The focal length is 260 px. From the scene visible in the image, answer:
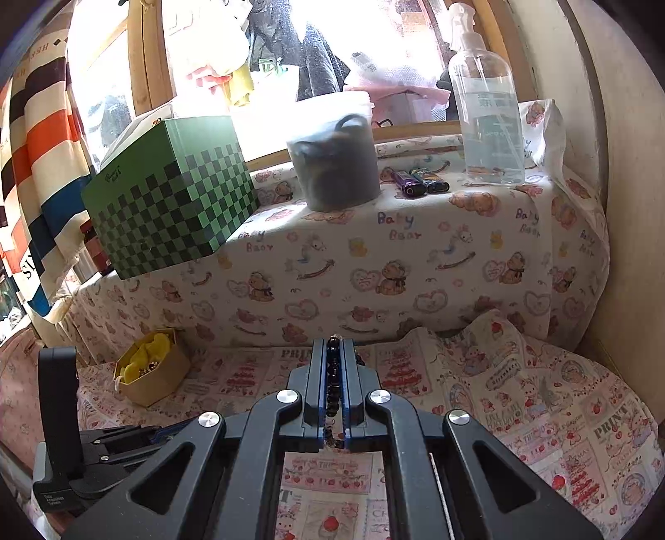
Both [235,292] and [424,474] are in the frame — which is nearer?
[424,474]

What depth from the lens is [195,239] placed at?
0.673 ft

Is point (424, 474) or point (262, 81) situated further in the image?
point (262, 81)

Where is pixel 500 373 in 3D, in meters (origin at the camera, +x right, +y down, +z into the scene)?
(0.150, 0.084, 0.182)

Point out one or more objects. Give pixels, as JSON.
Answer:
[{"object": "black beaded strand", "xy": [333, 374]}]

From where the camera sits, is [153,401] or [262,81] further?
[262,81]

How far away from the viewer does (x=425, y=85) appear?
28.8 cm

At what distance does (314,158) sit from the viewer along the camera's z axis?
0.203 meters

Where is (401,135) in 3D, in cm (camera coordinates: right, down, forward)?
(9.2, -19.4, 29.3)

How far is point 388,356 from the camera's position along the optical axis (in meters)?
0.253

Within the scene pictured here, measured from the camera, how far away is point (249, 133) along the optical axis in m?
0.580

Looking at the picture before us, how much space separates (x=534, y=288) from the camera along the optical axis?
20.3 cm

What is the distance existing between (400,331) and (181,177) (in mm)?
263

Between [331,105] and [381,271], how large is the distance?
6.09 inches

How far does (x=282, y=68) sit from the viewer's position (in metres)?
0.511

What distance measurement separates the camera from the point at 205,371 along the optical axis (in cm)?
28.7

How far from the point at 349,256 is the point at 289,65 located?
2.139ft

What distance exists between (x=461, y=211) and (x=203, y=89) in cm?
70.6
